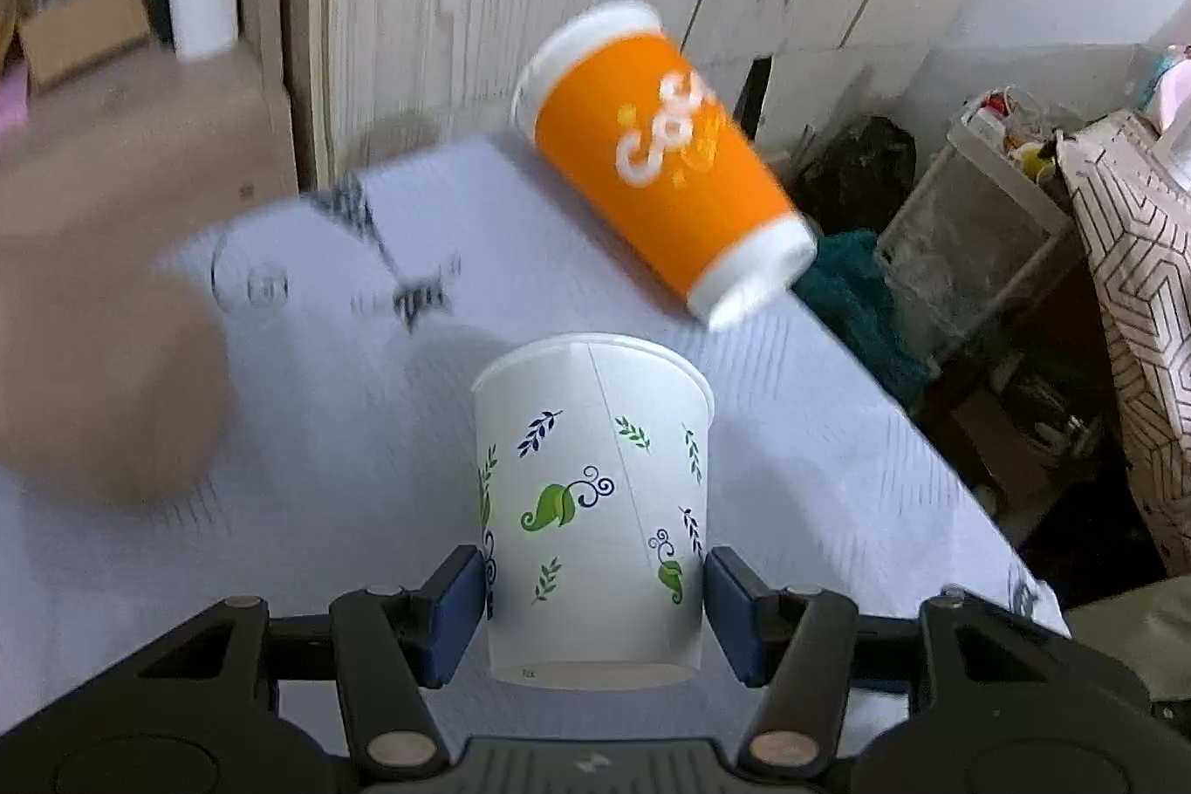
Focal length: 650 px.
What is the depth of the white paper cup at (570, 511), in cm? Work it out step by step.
Real size ≈ 5.2 cm
Opposite edges: (481, 511), (705, 511)
Size in the image = 705 - 481 = 224 px
Depth = focal length * real size / size in the image = 650 * 5.2 / 224 = 15.1 cm
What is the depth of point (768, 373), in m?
0.275
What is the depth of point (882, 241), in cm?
93.4
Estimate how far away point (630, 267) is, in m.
0.287
